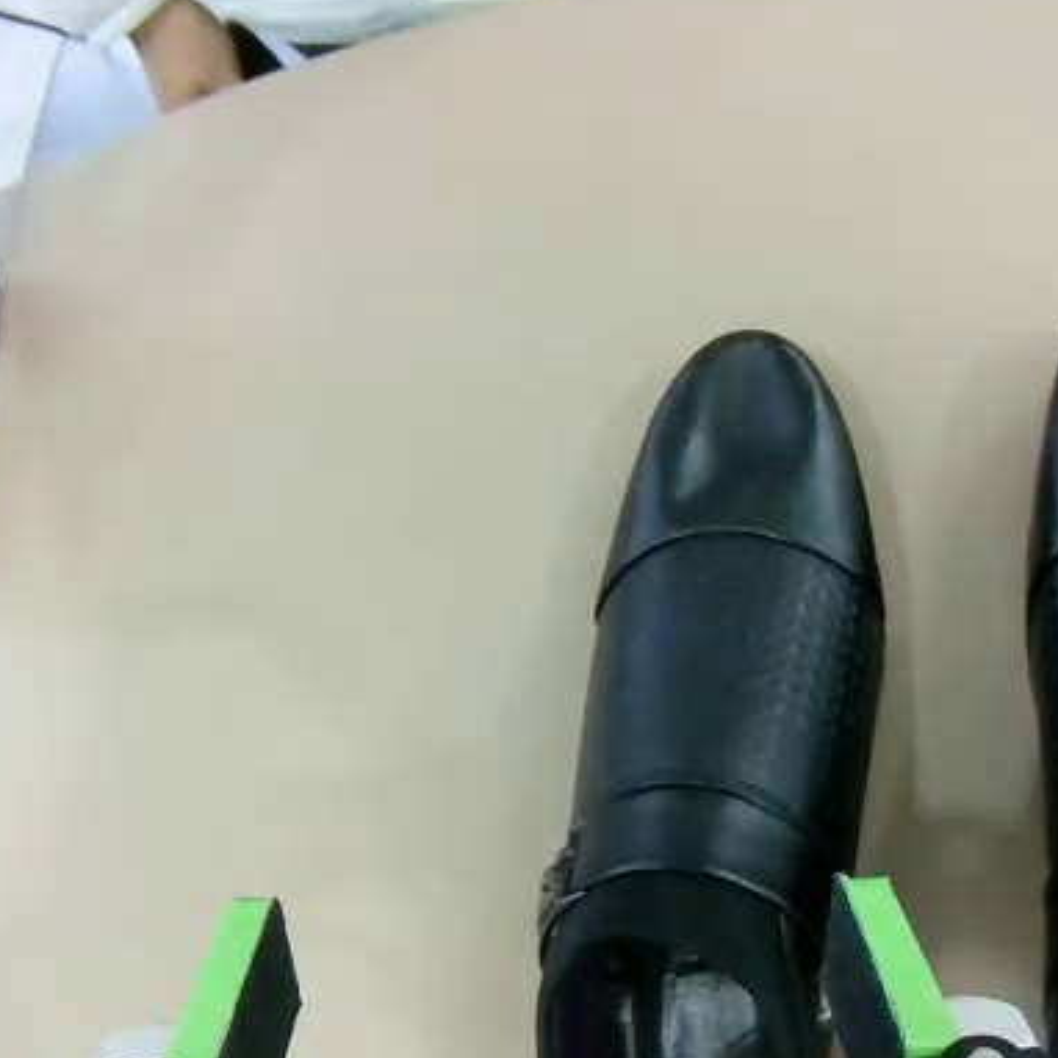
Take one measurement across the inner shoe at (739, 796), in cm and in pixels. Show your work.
True span ≈ 7.5 cm
Endpoints: (578, 775), (864, 813)
Span in pixels = √((864 - 578)² + (813 - 775)²) = 289 px
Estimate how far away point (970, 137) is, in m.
0.288
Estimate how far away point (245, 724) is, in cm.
38.1
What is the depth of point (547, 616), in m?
0.333
